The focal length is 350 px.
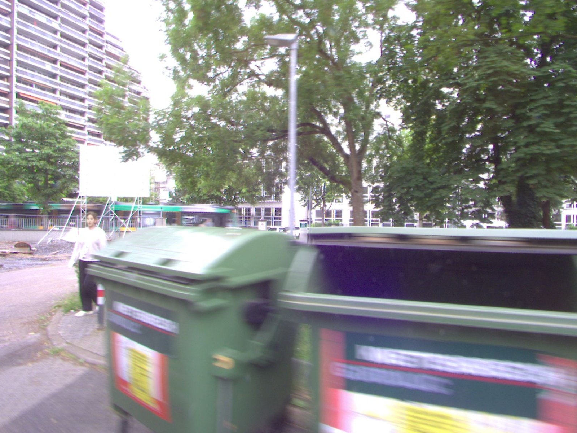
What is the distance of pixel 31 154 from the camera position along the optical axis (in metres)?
29.3

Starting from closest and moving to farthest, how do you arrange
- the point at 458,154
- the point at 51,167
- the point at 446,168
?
the point at 458,154
the point at 446,168
the point at 51,167

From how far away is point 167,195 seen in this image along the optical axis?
63.1 m

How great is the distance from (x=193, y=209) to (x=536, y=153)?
29.5 meters

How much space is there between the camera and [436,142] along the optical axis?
15.3 metres

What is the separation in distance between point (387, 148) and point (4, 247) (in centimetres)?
2309

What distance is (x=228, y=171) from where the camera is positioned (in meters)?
15.1

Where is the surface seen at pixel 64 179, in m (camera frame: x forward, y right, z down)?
(30.33, -18.33, -2.90)

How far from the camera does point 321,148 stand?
1467 cm

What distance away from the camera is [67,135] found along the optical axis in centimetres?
3256

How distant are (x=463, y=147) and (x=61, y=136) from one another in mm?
32293

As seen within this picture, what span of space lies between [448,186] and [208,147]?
10.6 meters

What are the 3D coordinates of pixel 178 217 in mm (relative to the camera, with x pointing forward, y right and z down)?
(35331, -10674, 107)

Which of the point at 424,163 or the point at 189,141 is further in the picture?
the point at 424,163

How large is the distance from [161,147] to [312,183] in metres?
11.8

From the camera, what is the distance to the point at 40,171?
30.3 meters

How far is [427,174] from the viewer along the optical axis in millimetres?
18583

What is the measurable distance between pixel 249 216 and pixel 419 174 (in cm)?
5030

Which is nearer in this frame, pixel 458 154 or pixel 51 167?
pixel 458 154

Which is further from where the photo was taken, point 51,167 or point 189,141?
point 51,167

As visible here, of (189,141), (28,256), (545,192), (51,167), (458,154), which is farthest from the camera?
(51,167)

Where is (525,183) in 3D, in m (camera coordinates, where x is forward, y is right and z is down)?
(14.16, 9.87, -1.31)

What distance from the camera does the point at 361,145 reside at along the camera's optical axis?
38.8 feet
